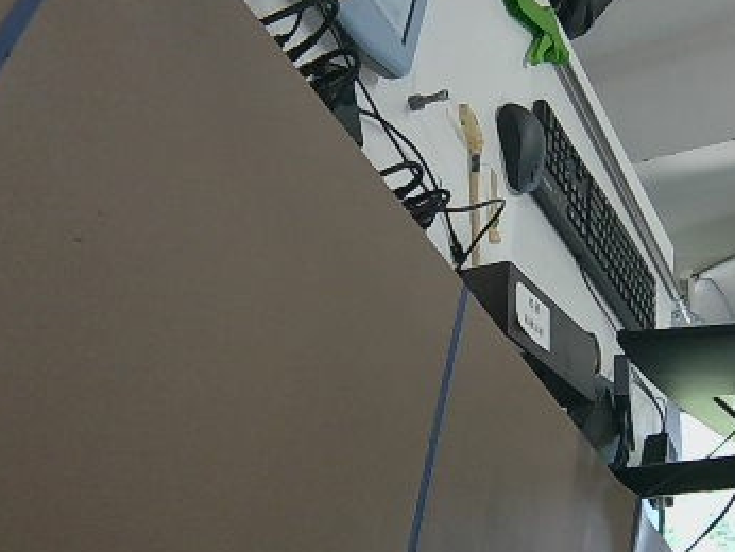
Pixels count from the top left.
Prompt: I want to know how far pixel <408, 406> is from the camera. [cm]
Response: 69.3 centimeters

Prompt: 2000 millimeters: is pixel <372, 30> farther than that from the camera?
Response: nope

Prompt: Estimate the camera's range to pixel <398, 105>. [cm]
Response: 97.1 centimeters

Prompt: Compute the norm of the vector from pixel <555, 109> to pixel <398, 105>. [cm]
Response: 42.4 centimeters

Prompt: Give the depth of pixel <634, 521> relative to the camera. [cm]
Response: 104.0 centimeters

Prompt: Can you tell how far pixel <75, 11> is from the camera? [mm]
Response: 500 millimeters

